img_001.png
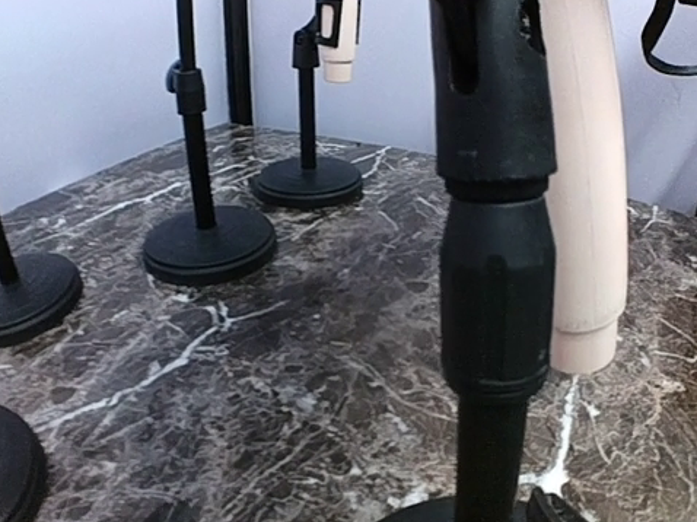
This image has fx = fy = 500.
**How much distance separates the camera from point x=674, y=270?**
about 37.0 cm

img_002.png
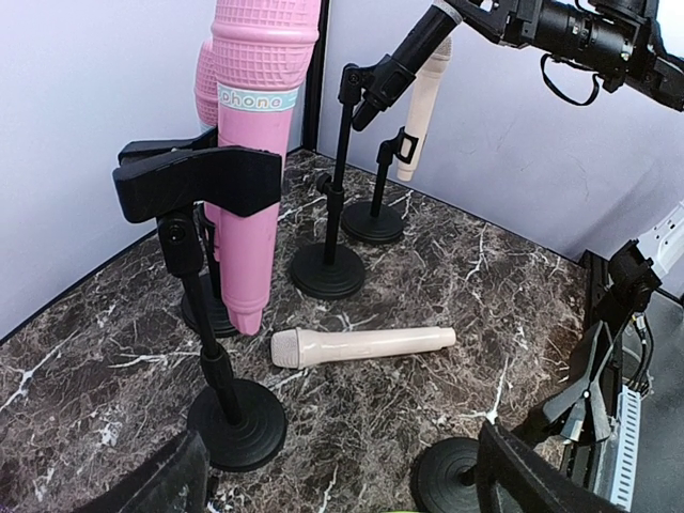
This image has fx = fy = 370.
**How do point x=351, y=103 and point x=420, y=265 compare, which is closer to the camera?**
point x=351, y=103

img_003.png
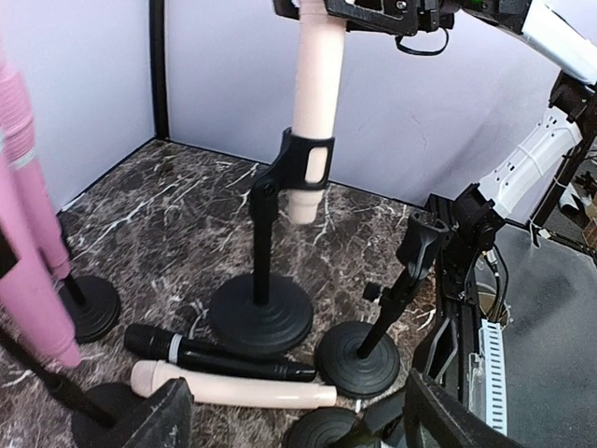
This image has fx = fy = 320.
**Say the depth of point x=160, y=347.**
about 33.3 cm

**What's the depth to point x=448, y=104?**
about 57.6 cm

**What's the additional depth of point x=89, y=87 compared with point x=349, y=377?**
about 17.0 cm

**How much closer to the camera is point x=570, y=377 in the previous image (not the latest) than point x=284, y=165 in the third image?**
5.9 cm

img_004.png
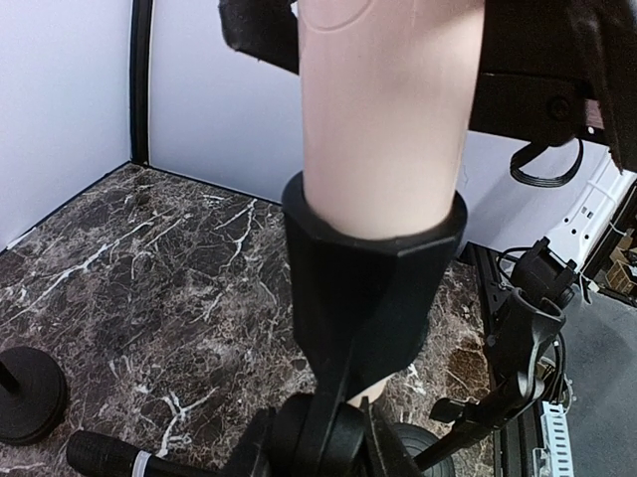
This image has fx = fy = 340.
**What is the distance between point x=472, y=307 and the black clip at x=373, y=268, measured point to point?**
about 48.8 cm

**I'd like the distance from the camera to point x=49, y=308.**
about 32.8 cm

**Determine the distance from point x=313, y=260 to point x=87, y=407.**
about 33.1 cm

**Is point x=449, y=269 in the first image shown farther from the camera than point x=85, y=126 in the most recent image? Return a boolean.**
false

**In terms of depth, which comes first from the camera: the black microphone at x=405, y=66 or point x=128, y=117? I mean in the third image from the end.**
the black microphone at x=405, y=66

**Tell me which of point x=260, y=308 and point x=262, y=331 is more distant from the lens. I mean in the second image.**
point x=262, y=331

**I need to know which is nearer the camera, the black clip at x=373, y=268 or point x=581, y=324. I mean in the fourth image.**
the black clip at x=373, y=268

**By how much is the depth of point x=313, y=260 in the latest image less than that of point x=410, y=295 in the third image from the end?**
47.0 cm

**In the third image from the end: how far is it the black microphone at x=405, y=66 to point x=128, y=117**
about 41.2 cm

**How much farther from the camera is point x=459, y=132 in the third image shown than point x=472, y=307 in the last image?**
12.9 cm

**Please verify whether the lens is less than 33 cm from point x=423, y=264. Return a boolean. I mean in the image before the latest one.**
true

